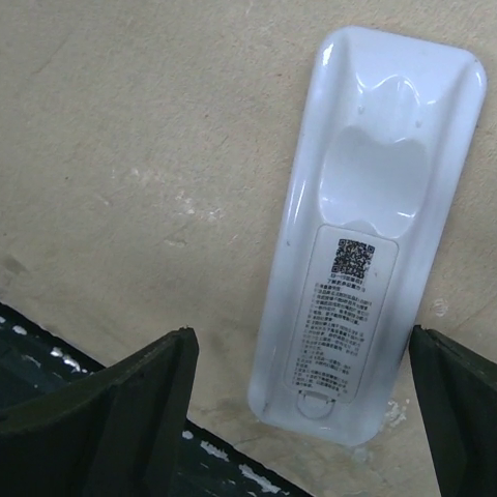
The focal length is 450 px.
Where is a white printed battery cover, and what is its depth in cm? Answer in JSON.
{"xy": [397, 85], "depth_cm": 12.1}
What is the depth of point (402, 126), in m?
0.123
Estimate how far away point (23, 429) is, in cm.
6.4
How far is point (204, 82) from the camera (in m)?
0.147
